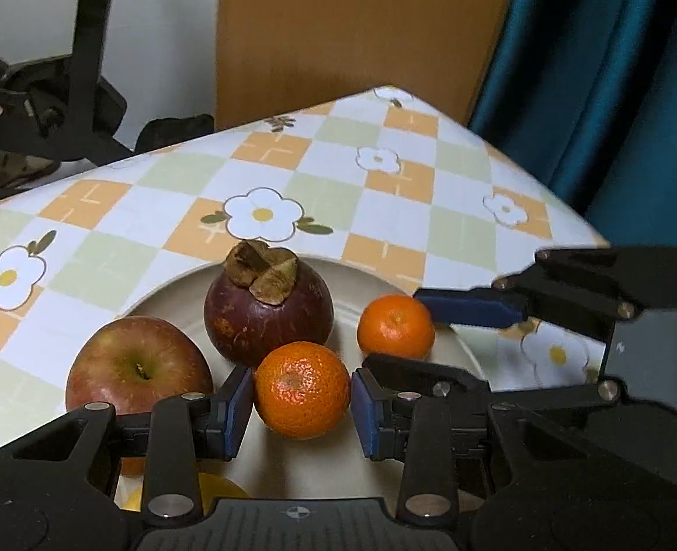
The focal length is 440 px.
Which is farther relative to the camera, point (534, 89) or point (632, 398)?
point (534, 89)

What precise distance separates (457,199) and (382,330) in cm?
18.7

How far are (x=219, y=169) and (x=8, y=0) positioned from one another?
38.43 inches

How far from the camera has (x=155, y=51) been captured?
0.89 metres

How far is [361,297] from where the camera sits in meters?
0.23

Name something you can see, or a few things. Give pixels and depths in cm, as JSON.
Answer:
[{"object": "red apple", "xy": [137, 367], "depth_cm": 14.4}, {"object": "tangerine", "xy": [302, 390], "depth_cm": 13.9}, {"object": "dark mangosteen", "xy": [266, 312], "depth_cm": 17.8}, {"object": "cream plate", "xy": [342, 267], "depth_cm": 23.3}]

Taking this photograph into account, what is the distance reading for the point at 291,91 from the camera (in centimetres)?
45.8

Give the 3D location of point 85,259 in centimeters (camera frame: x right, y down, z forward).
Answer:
(-15.6, -1.0, 23.8)

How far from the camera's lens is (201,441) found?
9.7cm

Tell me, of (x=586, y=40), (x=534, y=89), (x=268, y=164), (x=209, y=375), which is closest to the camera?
(x=209, y=375)

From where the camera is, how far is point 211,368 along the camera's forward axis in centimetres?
20.1

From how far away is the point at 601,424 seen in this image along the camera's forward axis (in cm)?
11.3

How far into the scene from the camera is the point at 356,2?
1.257ft

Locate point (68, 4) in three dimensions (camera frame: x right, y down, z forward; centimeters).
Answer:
(-61.9, -64.3, 73.3)

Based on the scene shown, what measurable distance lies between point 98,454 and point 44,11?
1.14 m

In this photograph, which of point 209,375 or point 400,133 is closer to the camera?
point 209,375

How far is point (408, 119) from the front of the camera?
1.380 feet

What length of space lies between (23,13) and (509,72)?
3.503ft
